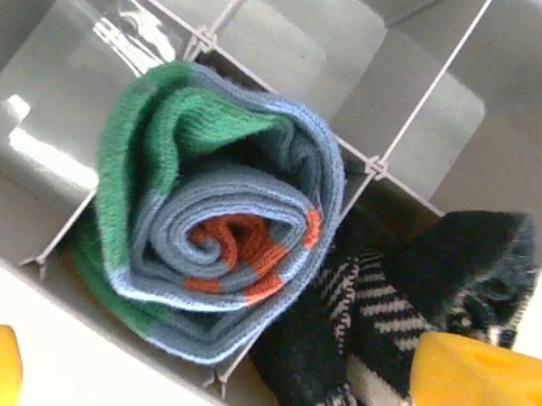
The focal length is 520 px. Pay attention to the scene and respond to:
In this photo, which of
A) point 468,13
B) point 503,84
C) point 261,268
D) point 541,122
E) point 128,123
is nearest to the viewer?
point 128,123

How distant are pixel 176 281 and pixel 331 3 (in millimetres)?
155

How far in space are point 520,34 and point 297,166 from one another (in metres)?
0.100

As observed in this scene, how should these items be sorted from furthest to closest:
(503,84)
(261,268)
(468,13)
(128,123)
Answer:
(503,84)
(468,13)
(261,268)
(128,123)

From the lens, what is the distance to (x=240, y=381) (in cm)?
15.9

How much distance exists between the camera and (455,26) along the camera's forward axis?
16.5 cm

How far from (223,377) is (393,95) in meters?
0.107

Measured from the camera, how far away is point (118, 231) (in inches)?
4.32

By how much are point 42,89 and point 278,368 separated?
13.9 centimetres

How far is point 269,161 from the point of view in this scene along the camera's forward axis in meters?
0.146

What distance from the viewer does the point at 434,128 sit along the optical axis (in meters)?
0.240

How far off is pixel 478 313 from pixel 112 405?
15.2cm

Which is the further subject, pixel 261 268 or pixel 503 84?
pixel 503 84

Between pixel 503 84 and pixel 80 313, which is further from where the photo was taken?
pixel 503 84

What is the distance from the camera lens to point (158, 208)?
119 mm

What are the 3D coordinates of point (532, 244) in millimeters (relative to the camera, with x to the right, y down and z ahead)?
(65, 10, 138)

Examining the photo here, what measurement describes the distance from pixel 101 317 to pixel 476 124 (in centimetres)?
18.7

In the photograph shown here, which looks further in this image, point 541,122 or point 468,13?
point 541,122

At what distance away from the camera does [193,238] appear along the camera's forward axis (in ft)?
0.412

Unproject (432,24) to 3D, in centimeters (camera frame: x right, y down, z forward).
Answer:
(5.7, -6.3, 18.4)

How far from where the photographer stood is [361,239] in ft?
0.533

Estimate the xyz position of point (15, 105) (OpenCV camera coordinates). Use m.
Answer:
(-0.103, -0.039, 0.194)

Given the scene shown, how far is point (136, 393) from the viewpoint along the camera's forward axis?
0.219m
